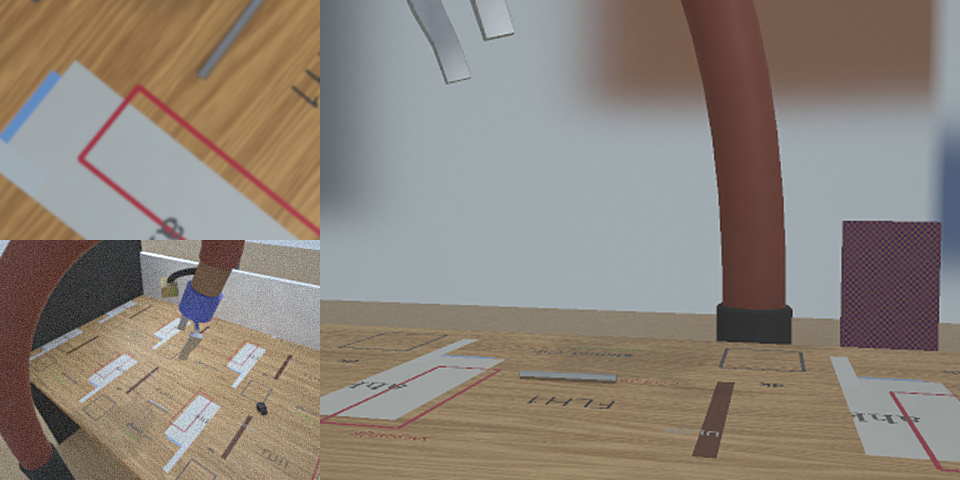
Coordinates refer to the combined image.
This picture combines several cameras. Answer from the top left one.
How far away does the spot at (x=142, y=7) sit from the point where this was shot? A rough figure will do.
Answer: ~15in
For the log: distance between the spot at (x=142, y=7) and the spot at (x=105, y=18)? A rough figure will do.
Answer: ~1in
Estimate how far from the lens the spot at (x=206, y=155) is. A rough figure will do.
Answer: ~15in
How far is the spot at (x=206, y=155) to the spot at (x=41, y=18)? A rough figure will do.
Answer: ~5in
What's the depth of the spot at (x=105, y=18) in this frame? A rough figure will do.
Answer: ~15in
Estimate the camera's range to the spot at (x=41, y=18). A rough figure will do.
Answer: ~15in
